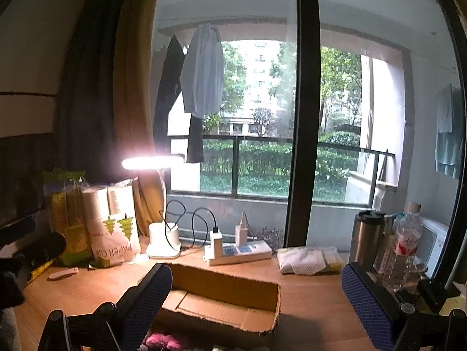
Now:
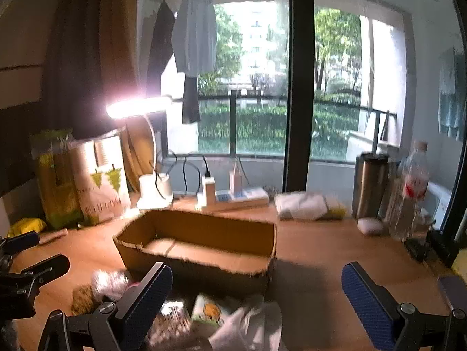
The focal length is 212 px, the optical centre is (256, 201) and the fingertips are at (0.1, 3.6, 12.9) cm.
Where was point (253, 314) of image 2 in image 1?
out of view
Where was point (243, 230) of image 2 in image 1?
[249, 288]
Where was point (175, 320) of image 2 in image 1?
out of view
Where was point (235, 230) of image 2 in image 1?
[242, 288]
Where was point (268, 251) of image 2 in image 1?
[272, 308]
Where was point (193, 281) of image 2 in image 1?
[207, 333]
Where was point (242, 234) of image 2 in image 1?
[249, 292]
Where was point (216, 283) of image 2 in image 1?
[228, 337]
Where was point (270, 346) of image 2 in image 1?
out of view
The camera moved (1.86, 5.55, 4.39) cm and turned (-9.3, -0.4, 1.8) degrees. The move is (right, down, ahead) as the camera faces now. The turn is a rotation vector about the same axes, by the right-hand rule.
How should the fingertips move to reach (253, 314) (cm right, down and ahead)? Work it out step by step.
Same point in image 1: out of view, so can't triangulate
Estimated depth ≈ 22.6 cm
Right of the camera ≈ -0.4 cm
Down from the camera ≈ 13.3 cm
From the fingertips = (right, down, depth) - fingertips = (-0.4, 13.3, 22.6) - (0.1, 3.6, 12.9) = (-0.5, 9.7, 9.7) cm
Between the fingers? no
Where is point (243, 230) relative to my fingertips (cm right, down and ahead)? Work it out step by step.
Same point in image 1: (249, 288)
Lens distortion: too large to triangulate
Estimated depth ≈ 37.3 cm
Right of the camera = (x - centre x) · depth / focal length = (243 - 256) · 37.3 / 212 = -2.3 cm
Down from the camera = (y - centre y) · depth / focal length = (230 - 201) · 37.3 / 212 = 5.1 cm
From the fingertips = (right, down, depth) - fingertips = (-2.3, 5.1, 37.3) - (0.1, 3.6, 12.9) = (-2.4, 1.5, 24.4) cm
Between the fingers? no
